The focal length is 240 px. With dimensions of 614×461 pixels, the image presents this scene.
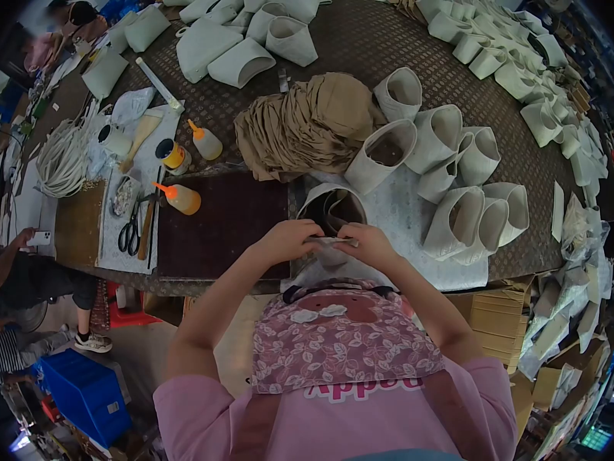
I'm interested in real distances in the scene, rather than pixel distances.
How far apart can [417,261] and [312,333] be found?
1.563 ft

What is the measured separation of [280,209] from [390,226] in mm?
301

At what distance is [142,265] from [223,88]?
2.154 ft

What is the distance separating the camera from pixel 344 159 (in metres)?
0.598

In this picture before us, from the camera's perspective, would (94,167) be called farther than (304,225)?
Yes

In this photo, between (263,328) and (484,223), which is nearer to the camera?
(263,328)

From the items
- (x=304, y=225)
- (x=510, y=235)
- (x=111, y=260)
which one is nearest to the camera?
(x=304, y=225)

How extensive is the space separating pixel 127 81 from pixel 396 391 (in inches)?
56.01

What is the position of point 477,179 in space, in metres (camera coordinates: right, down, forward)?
(0.515, -0.159, 0.570)

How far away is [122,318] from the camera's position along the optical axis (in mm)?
954

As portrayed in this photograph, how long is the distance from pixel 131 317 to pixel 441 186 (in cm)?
162.7

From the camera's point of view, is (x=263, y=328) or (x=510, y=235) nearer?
(x=263, y=328)

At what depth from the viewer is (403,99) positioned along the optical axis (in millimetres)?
653

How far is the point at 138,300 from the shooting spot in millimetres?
1324

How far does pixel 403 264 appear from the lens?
41.0 cm

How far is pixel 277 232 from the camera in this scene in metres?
0.429

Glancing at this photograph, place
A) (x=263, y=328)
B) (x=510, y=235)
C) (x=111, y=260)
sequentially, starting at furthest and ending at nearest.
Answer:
(x=111, y=260)
(x=510, y=235)
(x=263, y=328)

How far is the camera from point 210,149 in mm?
592

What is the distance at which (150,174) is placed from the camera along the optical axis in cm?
64.6

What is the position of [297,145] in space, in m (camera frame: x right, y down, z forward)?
(-0.024, -0.209, 0.559)

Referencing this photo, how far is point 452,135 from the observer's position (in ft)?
1.816

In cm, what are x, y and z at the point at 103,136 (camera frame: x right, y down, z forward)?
(-68.1, -32.6, 52.6)

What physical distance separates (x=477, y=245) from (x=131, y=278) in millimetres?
1020
